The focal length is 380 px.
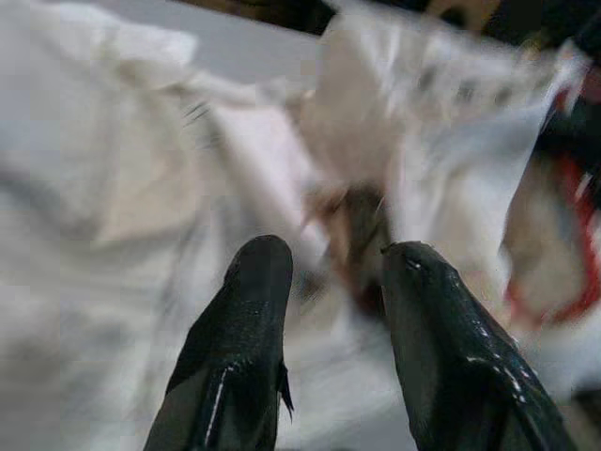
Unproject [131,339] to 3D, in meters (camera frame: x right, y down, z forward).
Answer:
(-0.085, 0.055, 0.188)

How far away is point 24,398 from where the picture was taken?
14.8 cm

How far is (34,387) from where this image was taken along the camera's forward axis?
0.152 meters

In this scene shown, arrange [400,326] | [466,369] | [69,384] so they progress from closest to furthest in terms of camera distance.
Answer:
[466,369]
[400,326]
[69,384]

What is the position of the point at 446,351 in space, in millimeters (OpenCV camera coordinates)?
(23, 21, 63)

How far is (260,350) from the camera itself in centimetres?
6.3

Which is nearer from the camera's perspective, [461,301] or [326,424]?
[461,301]

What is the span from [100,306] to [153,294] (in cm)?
2.6

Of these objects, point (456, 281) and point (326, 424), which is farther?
point (326, 424)

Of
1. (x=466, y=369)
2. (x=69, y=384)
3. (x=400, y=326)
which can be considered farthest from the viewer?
(x=69, y=384)

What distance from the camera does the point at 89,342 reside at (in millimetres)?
175

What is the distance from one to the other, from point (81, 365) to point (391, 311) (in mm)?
148

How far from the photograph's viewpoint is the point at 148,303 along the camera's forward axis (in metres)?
0.196

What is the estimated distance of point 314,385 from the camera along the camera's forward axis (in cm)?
19.8

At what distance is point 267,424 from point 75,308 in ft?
0.471

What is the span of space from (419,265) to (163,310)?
15.8cm

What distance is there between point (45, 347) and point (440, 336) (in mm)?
165

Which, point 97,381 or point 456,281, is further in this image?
point 97,381

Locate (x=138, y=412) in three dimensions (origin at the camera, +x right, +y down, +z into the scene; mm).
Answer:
(-78, 87, 180)

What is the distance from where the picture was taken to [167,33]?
50.3 centimetres

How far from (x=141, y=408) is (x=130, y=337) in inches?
1.31

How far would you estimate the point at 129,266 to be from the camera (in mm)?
193

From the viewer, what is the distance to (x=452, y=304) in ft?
0.226
